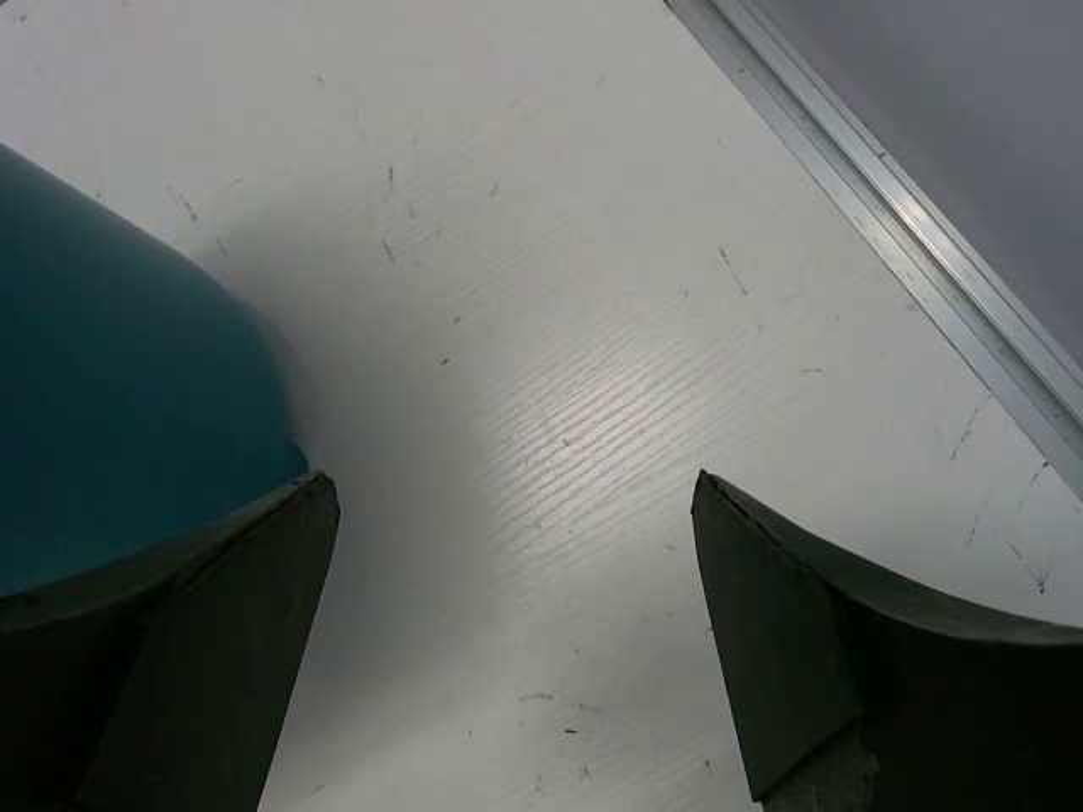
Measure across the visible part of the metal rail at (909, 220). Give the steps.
Real span ≈ 3.3 cm
Edge pixels: (875, 249), (931, 203)
Span in the image = √((931 - 875)² + (249 - 203)²) = 72 px
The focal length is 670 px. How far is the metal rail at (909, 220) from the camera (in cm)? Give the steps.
Distance from the camera = focal length · real span / span in the image = 670 · 3.3 / 72 = 30.7 cm
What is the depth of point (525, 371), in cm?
31.6
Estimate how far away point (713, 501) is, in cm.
13.3
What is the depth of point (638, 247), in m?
0.314
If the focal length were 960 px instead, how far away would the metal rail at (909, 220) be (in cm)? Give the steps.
Distance from the camera = focal length · real span / span in the image = 960 · 3.3 / 72 = 44.0 cm
